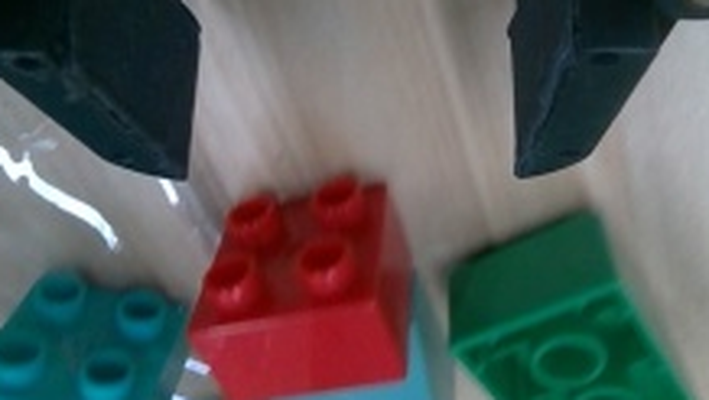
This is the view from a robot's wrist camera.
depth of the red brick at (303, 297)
About 111 millimeters.

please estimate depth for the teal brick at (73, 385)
About 130 millimeters.

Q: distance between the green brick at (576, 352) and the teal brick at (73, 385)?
About 90 millimeters.

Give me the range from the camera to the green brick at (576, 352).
About 126 millimeters.

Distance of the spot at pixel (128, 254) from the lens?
About 147 millimeters.

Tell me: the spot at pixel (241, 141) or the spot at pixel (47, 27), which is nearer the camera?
The spot at pixel (47, 27).

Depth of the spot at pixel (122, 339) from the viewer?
About 140 millimeters.

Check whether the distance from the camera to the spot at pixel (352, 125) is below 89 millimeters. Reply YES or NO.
NO.

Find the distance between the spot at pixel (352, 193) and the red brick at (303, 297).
About 23 millimeters.

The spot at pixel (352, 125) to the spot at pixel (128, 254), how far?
About 56 millimeters.

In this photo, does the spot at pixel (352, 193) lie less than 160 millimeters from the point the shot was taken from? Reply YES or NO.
YES.

